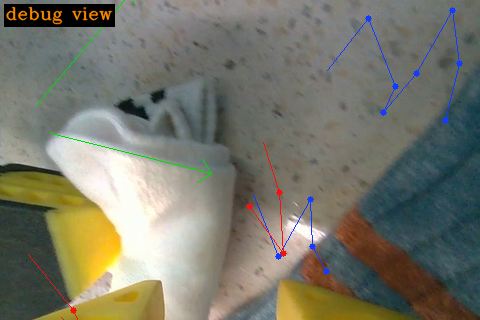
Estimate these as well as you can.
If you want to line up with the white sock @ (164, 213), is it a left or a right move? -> left
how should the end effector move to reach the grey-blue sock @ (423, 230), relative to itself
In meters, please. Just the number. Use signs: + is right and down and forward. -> [0.052, -0.022, 0.001]
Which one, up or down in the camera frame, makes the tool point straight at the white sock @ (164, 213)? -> up
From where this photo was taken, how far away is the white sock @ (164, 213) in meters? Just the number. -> 0.105
